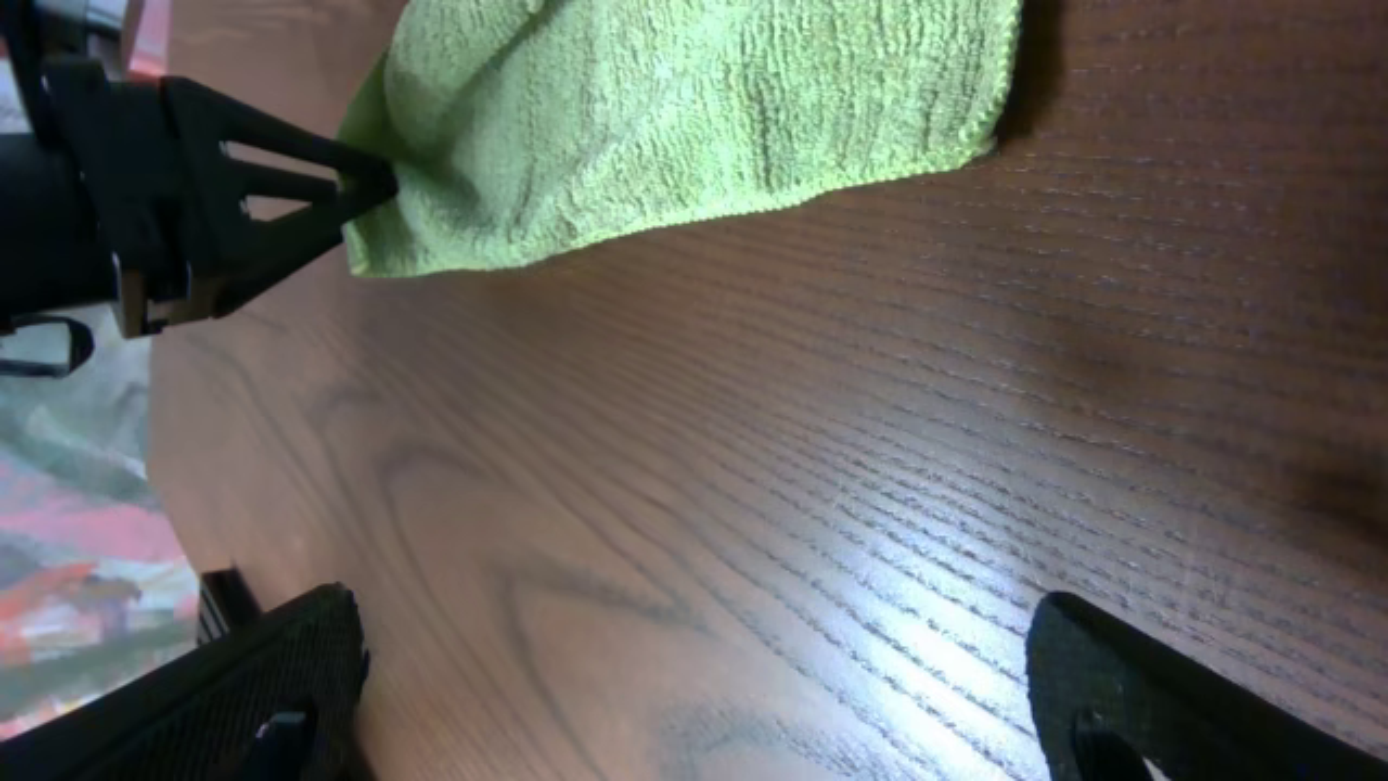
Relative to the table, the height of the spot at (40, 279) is 125 millimetres.
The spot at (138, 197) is 104 millimetres above the table.
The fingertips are 74 millimetres off the table.
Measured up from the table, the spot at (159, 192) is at 98 millimetres.
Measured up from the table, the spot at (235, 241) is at 78 millimetres.
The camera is 142 millimetres above the table.
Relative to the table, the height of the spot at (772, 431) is 0 millimetres.
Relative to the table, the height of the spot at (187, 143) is 90 millimetres.
